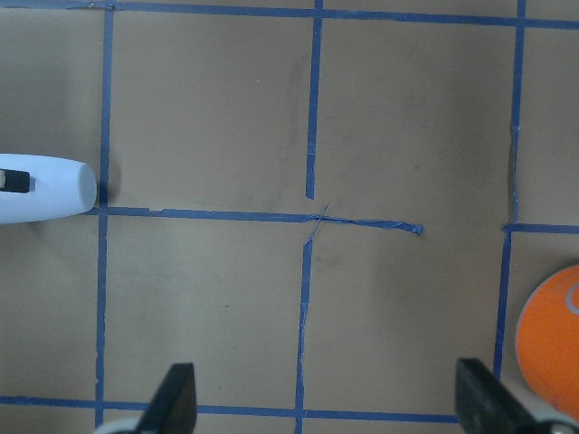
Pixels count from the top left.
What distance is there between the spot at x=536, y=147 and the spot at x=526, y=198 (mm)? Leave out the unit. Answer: 61
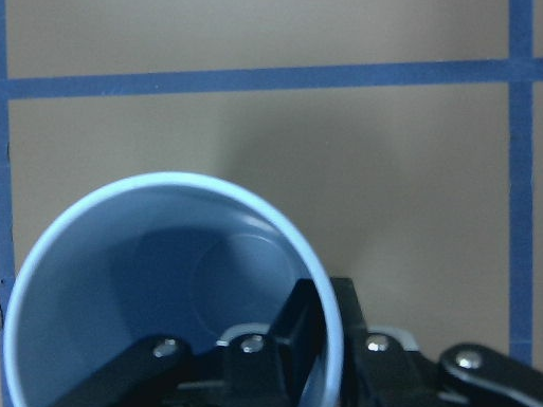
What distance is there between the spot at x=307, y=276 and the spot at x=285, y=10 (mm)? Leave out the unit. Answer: 116
